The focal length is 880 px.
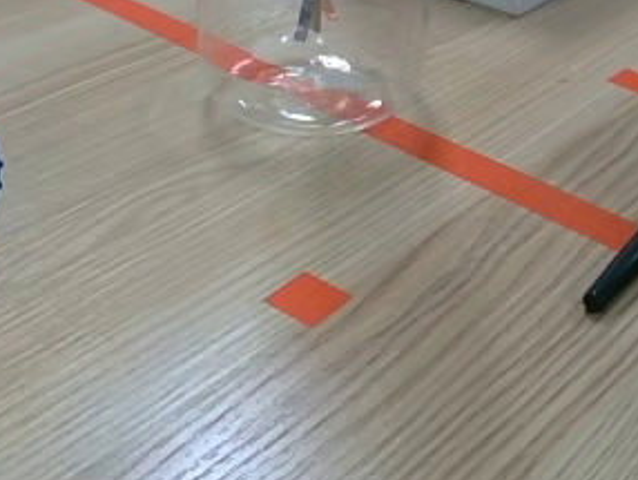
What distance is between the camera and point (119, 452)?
0.221 m

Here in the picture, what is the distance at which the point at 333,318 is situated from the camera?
0.265 metres

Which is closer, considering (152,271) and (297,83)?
(152,271)

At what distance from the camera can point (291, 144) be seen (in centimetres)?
34.5

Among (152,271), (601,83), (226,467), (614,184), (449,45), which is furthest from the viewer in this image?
(449,45)

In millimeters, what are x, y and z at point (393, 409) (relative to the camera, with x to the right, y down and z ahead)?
(19, 44, 236)

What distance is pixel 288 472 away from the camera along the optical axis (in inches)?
8.60

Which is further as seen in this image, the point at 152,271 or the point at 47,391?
the point at 152,271

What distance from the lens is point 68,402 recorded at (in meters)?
0.233

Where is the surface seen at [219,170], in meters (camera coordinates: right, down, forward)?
(-0.037, -0.026, 0.327)

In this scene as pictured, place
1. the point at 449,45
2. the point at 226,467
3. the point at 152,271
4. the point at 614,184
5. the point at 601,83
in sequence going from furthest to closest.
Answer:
the point at 449,45 → the point at 601,83 → the point at 614,184 → the point at 152,271 → the point at 226,467

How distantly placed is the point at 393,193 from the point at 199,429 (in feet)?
0.417

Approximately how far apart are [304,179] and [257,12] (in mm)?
65

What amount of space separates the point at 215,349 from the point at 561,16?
0.300 m

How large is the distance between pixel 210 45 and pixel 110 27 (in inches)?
4.43

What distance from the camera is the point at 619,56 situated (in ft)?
1.382

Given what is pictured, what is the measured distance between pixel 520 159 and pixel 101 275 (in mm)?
166

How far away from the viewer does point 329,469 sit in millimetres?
220

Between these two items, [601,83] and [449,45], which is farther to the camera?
[449,45]

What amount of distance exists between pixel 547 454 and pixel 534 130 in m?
0.170

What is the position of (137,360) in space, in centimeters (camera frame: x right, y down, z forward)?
(-5.1, 3.4, 24.6)

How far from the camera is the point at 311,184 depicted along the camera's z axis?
32.3 cm

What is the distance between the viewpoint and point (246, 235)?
295 mm
